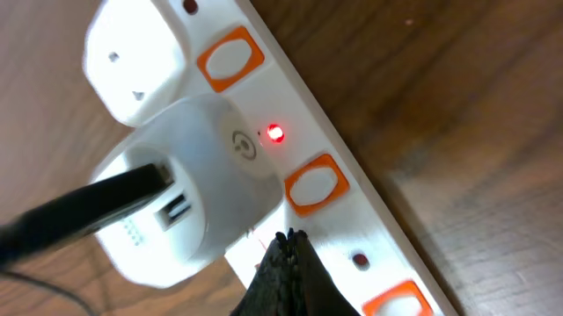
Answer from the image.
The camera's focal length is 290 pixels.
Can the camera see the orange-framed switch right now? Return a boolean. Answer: true
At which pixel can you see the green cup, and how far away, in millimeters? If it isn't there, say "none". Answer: none
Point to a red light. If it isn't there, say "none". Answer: column 275, row 133
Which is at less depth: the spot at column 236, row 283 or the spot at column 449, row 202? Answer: the spot at column 449, row 202
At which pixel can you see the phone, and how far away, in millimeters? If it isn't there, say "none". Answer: none
